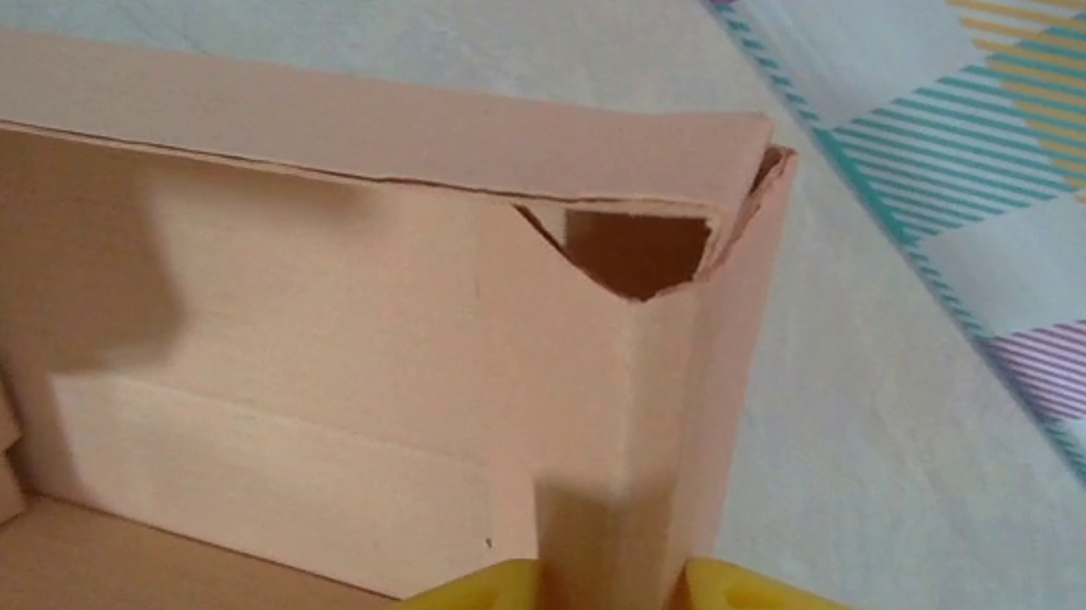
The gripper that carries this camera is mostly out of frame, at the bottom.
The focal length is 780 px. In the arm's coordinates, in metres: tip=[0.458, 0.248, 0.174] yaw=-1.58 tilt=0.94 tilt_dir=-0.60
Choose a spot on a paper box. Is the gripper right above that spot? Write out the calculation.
Paper box: at (330, 366)
Where the gripper would land: (363, 574)
Error right in the image: about -0.016 m
Error up in the image: about 0.037 m
Image right, in the arm's axes = (cos(yaw), sin(yaw)) = (cos(-1.58), sin(-1.58)) = (-0.009, -1.000)
Image up, in the arm's axes = (-sin(yaw), cos(yaw)) = (1.000, -0.009)
Move = error right * image right + error up * image up = -0.016 * (-0.009, -1.000) + 0.037 * (1.000, -0.009) = (0.037, 0.016) m
Target = tip + move = (0.458, 0.248) + (0.037, 0.016) = (0.495, 0.264) m
Distance to move = sqrt(0.037^2 + 0.016^2) = 0.040 m
Lined up (within 0.02 m)? 0.040 >= 0.02, so no
